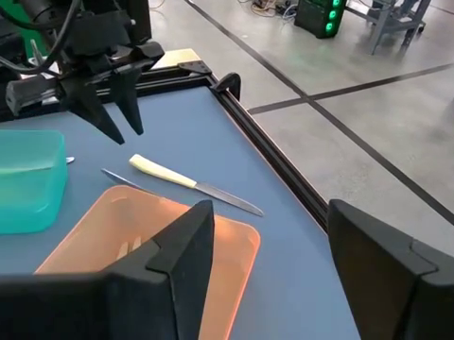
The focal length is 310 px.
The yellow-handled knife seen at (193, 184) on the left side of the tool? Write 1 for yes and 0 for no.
1
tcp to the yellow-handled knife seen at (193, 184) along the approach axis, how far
32.3 centimetres
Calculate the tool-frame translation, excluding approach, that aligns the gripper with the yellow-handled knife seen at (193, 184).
7.9 centimetres to the left, 12.8 centimetres down
